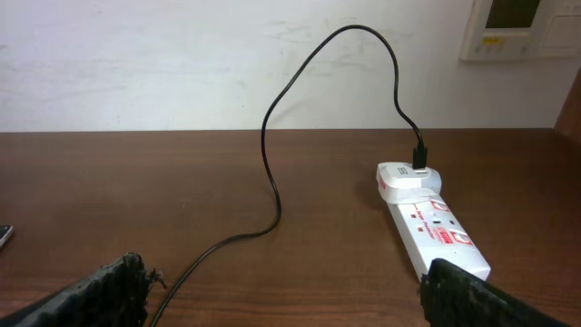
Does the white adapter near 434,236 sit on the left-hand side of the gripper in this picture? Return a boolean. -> false
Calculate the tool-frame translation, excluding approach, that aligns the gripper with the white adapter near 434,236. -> 6.0 inches to the right, 5.0 inches down
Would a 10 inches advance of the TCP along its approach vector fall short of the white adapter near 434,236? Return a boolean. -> false
